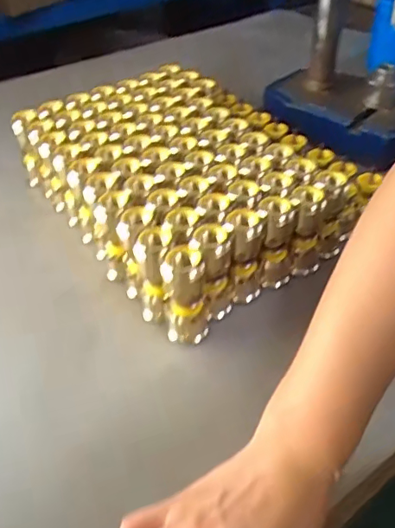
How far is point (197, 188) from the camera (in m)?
0.470
